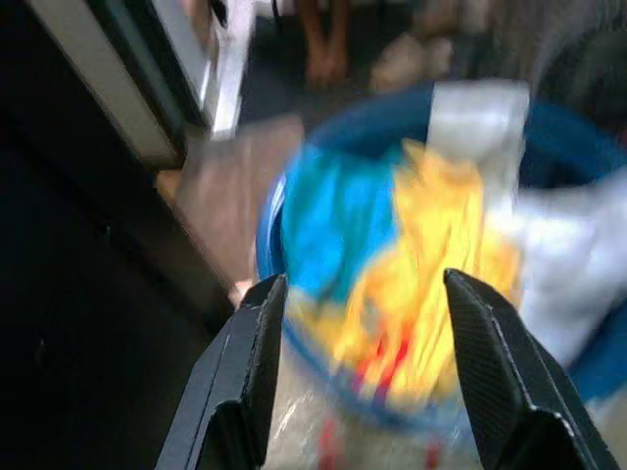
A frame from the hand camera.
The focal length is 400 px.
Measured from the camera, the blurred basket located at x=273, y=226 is 0.316 metres away.
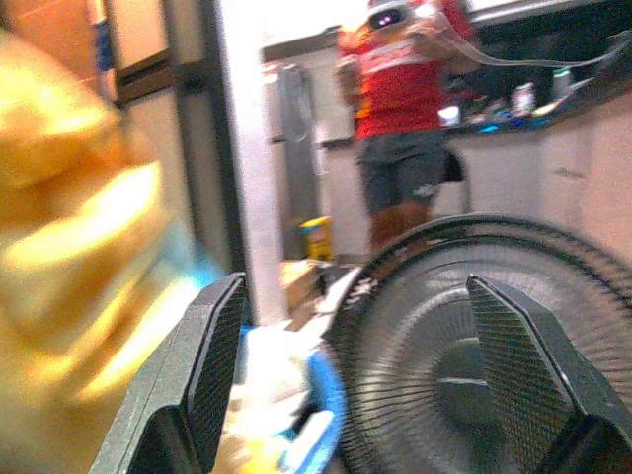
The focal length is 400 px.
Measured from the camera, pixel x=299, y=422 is 0.369 metres away.
